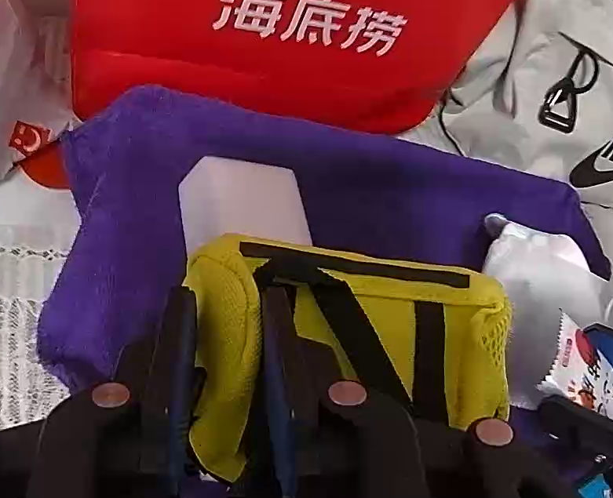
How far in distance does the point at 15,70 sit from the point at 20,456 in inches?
7.58

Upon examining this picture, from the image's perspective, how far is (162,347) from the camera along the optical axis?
9.0 centimetres

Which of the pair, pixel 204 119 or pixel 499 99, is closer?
pixel 204 119

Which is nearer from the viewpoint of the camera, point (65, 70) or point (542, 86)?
point (65, 70)

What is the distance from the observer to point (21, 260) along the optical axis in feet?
0.64

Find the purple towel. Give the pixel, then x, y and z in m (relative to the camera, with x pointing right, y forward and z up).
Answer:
(389, 184), at (0.050, 0.286, 0.037)

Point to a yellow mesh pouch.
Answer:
[359, 341]

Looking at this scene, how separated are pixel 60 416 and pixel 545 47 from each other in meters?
0.35

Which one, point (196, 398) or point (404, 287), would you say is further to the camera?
point (404, 287)

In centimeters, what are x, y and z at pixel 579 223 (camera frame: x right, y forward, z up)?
(21.2, 33.0, 1.2)

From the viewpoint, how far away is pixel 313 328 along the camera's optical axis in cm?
13.4

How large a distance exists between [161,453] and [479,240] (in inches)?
11.09

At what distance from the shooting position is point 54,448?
0.06 m

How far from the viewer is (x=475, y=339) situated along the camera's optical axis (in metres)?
0.14

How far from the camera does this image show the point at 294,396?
0.266ft

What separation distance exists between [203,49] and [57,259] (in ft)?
0.41

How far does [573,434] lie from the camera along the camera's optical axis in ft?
0.57

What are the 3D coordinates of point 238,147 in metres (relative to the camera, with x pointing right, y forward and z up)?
(-0.034, 0.238, 0.051)

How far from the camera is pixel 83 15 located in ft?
0.59
